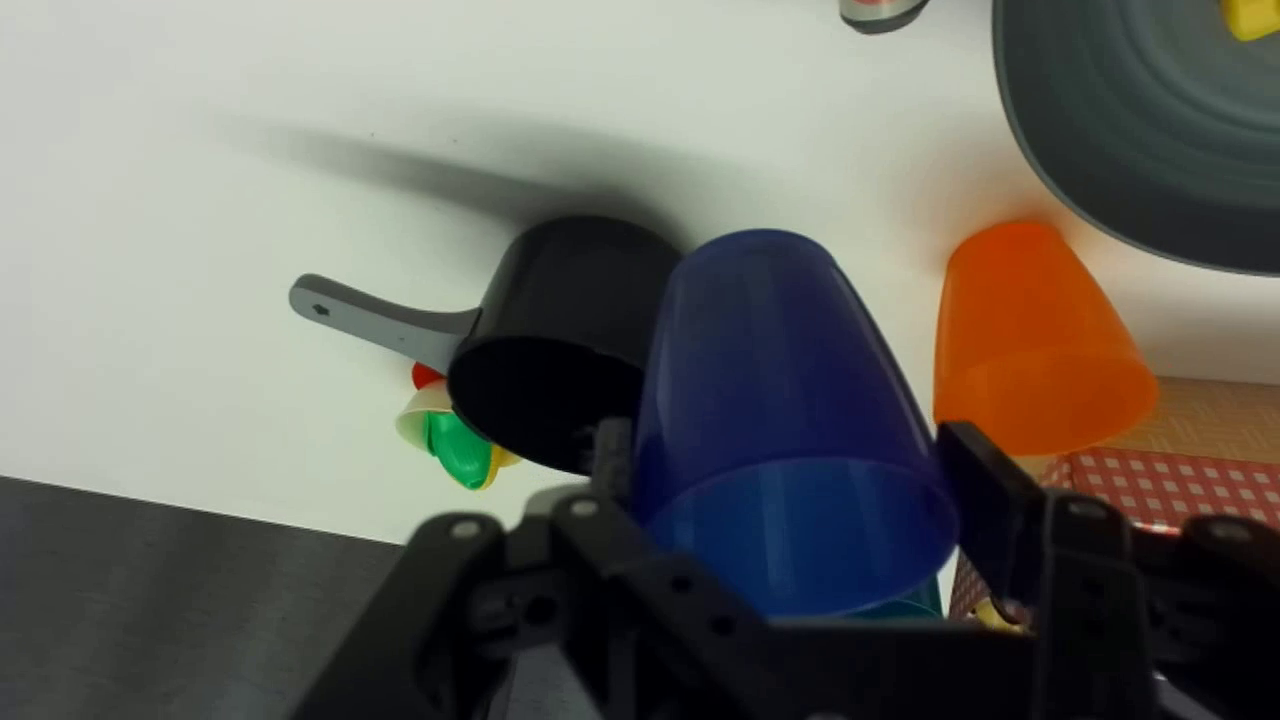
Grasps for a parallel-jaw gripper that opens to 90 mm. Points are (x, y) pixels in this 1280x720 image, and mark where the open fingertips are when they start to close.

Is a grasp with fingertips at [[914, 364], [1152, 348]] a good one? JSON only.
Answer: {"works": true}

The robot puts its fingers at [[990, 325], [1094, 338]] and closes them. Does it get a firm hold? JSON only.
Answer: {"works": false, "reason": "too_narrow"}

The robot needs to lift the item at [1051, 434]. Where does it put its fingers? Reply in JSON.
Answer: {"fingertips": [[917, 369], [1161, 326]]}

